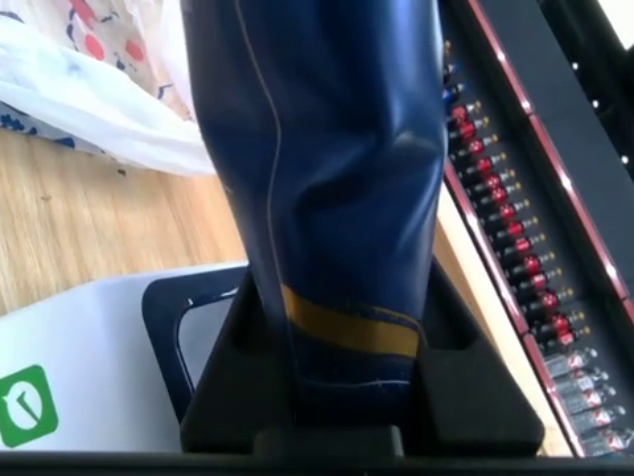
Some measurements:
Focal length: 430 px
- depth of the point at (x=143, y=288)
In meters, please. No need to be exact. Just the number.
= 0.12
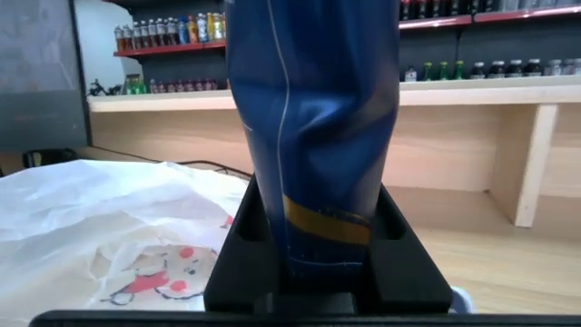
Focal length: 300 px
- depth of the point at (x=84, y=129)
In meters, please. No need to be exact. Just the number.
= 0.53
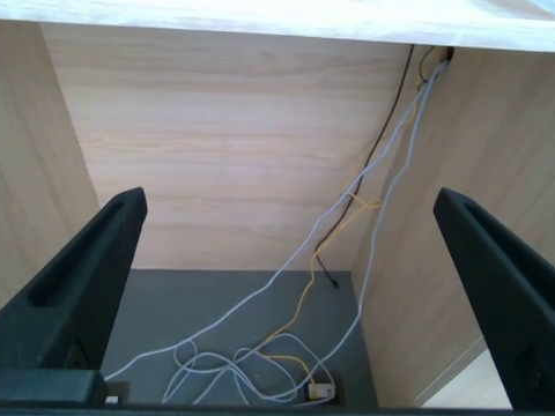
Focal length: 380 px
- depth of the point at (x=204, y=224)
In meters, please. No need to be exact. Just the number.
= 1.05
